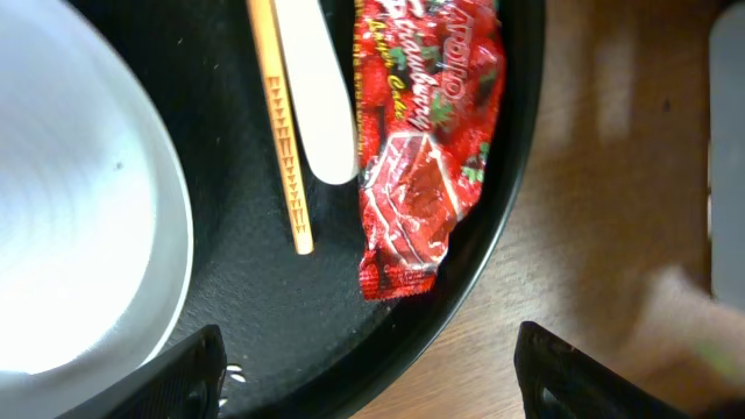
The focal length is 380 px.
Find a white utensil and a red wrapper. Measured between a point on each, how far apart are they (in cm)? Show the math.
White utensil: pixel (320, 93), depth ≈ 14.3 cm
Red wrapper: pixel (425, 140), depth ≈ 15.3 cm
Gap in the image plane ≈ 4.4 cm
Depth gap = 15.3 − 14.3 = 1.0 cm
Straight-line distance = √(gap in the image plane² + depth gap²) = √(4.4² + 1.0²) = 4.5 cm
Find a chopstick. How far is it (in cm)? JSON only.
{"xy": [282, 129], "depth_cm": 14.4}
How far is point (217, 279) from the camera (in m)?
0.17
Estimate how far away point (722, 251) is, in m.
0.20
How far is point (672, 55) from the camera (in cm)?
17.5
